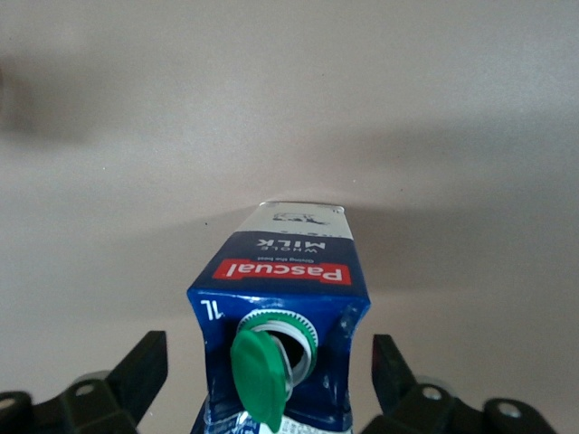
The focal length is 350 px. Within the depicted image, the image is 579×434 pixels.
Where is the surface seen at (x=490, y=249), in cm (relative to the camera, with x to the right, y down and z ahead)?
(17.8, 2.5, 31.2)

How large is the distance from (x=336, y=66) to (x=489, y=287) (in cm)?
24.1

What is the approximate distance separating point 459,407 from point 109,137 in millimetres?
325

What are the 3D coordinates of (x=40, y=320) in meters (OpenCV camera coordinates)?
(-0.262, 0.104, 0.361)

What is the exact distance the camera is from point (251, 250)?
0.178 m

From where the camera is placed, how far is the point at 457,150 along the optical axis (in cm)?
29.4

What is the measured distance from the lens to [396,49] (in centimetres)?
27.9

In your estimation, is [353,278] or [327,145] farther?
[327,145]

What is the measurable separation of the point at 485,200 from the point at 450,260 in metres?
0.061

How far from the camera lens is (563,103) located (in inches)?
11.03

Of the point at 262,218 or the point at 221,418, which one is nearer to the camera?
the point at 221,418

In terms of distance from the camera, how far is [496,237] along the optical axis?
30.9 centimetres

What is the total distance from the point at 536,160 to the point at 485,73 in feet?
0.279

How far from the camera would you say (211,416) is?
0.436 feet

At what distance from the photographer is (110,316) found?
0.354 metres

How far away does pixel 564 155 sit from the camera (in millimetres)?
289

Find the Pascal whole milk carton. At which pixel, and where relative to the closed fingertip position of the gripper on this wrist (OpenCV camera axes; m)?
(280, 306), offset (0.006, -0.030, -0.034)

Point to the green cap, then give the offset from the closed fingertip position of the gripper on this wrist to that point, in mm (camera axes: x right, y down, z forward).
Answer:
(259, 379), offset (-1, -10, -48)

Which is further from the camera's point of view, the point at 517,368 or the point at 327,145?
the point at 517,368
